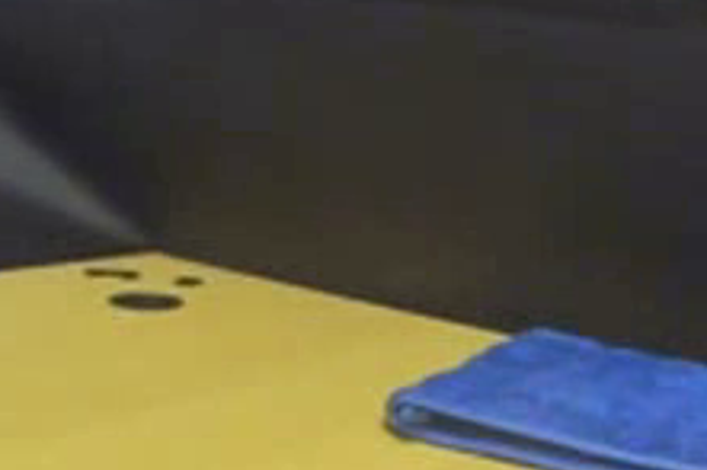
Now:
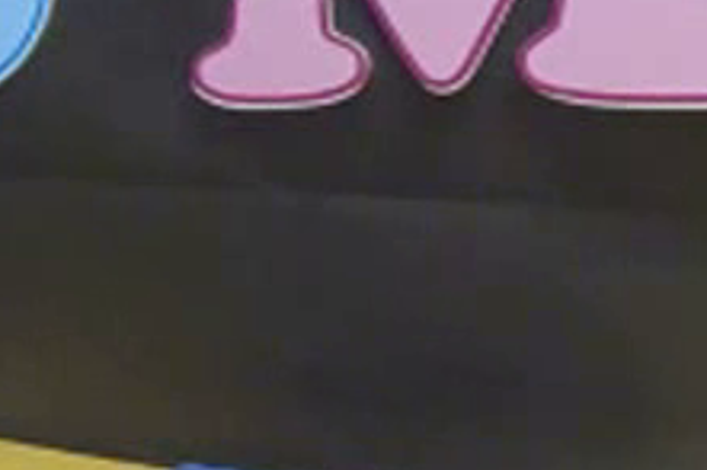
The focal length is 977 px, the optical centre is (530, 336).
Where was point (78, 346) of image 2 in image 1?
[435, 186]
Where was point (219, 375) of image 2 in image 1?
[607, 231]
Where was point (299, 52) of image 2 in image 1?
out of view
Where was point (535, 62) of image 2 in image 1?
out of view
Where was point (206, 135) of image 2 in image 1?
out of view
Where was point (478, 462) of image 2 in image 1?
out of view
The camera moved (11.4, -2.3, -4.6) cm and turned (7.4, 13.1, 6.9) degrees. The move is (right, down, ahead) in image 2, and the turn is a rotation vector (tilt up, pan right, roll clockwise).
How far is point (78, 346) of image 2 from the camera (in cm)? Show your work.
Match in image 1: (435, 186)
Lens distortion: too large to triangulate
Depth by eye ≈ 63.3 cm
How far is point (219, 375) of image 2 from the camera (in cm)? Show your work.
Match in image 1: (607, 231)
Lens distortion: too large to triangulate
Depth by eye ≈ 61.4 cm
